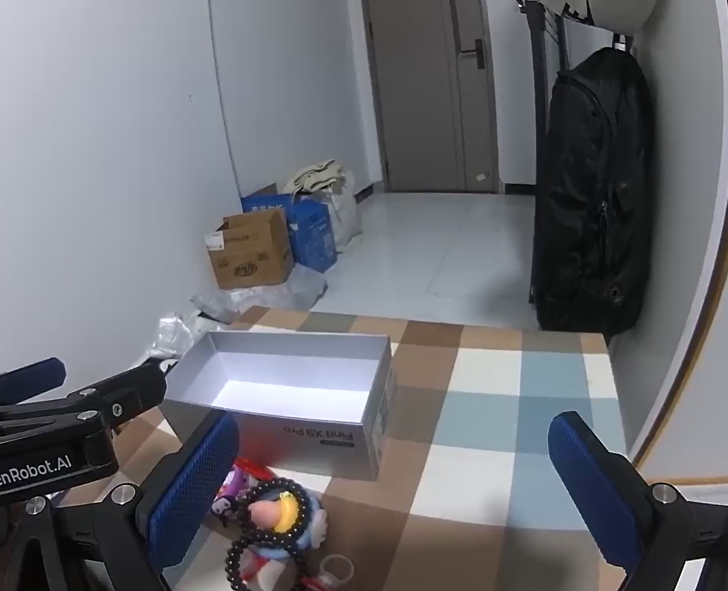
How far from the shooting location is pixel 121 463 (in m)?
0.27

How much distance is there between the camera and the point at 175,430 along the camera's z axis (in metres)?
0.27

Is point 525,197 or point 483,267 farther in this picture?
point 525,197

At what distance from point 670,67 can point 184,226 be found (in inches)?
52.76

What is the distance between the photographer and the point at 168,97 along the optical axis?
99.6 centimetres

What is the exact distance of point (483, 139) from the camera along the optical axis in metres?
2.20

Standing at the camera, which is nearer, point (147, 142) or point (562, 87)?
point (562, 87)

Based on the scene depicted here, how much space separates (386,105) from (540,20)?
1.79 m

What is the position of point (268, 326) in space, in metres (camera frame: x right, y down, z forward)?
(-0.119, 0.037, 0.450)

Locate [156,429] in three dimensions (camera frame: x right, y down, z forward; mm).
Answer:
(-206, 127, 305)

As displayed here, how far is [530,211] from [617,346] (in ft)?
5.40

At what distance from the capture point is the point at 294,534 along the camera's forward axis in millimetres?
192

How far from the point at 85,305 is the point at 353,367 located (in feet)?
3.14

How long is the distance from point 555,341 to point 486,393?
0.343 feet

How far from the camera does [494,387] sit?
300mm

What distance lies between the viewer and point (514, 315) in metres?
1.10

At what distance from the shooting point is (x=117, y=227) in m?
0.93

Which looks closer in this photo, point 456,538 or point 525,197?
point 456,538

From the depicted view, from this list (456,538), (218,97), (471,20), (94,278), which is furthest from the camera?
(471,20)

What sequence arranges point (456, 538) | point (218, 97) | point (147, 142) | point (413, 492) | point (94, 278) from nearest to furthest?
point (456, 538), point (413, 492), point (94, 278), point (147, 142), point (218, 97)

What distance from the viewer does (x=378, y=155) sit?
2524 millimetres

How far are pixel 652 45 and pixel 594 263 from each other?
12.94 inches

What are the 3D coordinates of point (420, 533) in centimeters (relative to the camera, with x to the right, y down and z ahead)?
(3.2, 14.9, 19.5)
